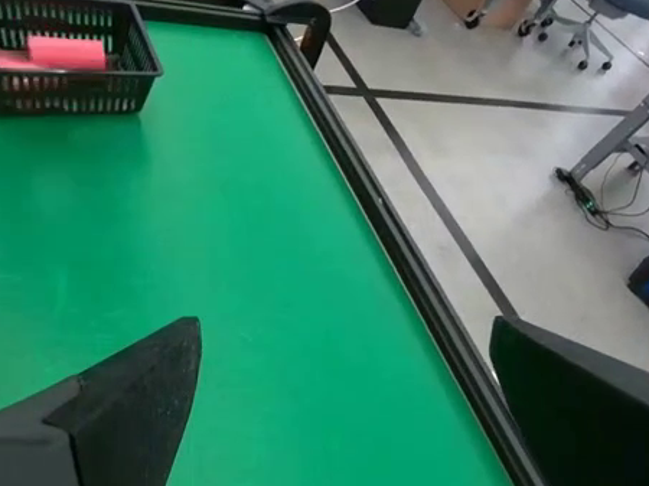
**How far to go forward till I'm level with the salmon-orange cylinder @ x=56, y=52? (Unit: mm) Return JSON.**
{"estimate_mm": 333}

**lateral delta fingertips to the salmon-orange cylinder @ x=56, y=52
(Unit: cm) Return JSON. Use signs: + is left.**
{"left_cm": 21.9}

